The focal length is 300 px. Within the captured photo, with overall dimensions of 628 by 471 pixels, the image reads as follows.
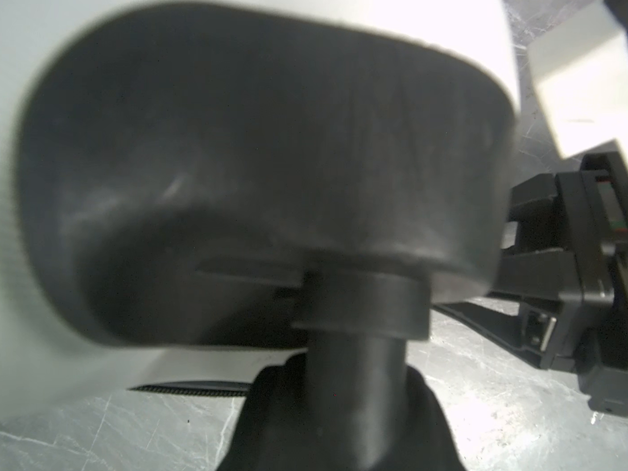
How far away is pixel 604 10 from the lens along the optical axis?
7.0 centimetres

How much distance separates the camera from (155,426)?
24.0cm

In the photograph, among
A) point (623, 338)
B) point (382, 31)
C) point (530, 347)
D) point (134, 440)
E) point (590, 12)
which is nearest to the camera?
point (382, 31)

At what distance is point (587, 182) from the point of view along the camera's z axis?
0.412 feet

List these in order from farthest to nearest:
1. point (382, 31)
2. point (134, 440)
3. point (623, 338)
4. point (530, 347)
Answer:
point (134, 440), point (530, 347), point (623, 338), point (382, 31)

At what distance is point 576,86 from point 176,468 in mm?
310

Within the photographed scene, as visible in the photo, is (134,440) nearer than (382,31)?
No

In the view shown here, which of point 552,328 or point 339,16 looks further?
point 552,328

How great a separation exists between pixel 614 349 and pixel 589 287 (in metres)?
0.02

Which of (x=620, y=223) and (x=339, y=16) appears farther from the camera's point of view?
(x=620, y=223)

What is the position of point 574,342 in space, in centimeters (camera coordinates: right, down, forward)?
(10.9, 4.2, 11.3)

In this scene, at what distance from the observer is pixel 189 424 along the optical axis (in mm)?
239

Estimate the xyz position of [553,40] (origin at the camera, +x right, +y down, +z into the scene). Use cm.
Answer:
(6.8, -5.1, 8.0)

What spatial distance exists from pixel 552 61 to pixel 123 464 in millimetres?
334

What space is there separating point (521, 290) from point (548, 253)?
1.8cm

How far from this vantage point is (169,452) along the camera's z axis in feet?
0.77

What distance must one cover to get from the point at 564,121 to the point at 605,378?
9.2 centimetres

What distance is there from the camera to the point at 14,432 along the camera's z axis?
9.65 inches

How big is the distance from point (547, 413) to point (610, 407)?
0.15 metres

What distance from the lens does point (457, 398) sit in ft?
0.76

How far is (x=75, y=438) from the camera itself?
0.793 ft

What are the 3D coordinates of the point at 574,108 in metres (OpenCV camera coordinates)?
(0.073, -0.033, 0.078)

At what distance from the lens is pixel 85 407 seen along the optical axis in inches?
9.69
